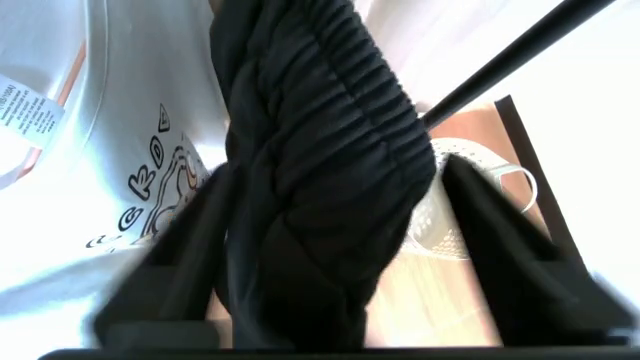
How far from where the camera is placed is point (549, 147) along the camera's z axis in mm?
1301

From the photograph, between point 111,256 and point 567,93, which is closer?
point 111,256

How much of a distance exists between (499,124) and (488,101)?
11.8 centimetres

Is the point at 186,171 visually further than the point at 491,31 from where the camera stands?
No

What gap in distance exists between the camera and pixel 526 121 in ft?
4.56

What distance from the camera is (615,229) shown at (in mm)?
1112

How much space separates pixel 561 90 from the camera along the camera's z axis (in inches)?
48.13

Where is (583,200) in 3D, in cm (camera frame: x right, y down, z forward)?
(100.8, 7.5, 120.2)

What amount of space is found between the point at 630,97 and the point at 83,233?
143.8 centimetres

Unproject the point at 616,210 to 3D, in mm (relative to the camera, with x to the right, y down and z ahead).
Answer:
(1036, 103, 1099)

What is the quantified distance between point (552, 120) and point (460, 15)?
912 mm

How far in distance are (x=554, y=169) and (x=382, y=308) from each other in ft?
2.93

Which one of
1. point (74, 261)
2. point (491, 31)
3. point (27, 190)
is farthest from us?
point (491, 31)

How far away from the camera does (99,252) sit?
0.31m

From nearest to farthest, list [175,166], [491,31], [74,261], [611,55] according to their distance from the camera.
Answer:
[74,261], [175,166], [491,31], [611,55]

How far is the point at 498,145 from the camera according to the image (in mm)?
1451

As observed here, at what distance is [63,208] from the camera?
0.23m

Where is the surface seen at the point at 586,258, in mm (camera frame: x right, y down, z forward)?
(1034, 297, 1218)

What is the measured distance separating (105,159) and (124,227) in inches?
3.89

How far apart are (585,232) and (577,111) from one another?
45.6 centimetres

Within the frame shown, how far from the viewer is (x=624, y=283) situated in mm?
1106

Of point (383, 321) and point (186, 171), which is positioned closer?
point (186, 171)

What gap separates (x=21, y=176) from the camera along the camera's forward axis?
0.19m
